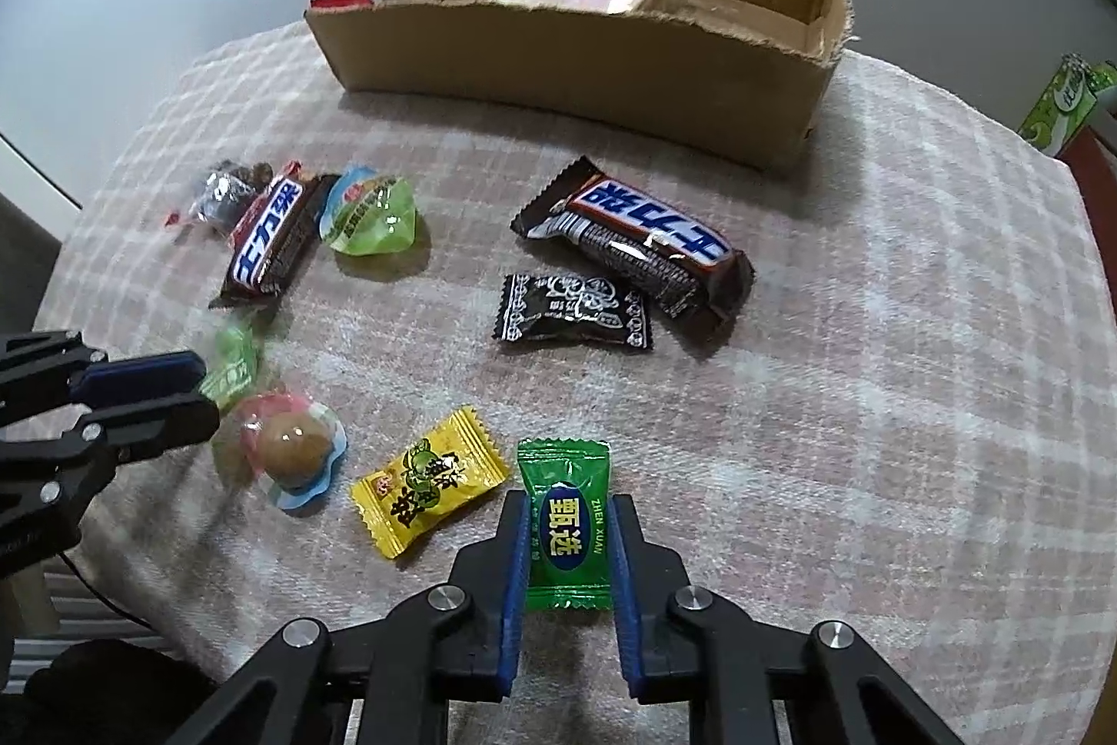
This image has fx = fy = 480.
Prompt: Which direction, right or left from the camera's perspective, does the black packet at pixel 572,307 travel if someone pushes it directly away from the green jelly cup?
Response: right

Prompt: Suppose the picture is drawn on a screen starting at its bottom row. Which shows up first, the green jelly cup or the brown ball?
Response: the brown ball

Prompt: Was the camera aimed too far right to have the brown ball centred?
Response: yes

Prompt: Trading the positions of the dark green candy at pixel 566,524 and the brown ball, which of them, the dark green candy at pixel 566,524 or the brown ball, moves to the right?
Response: the brown ball

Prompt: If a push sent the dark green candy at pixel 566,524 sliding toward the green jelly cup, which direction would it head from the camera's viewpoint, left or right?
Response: left

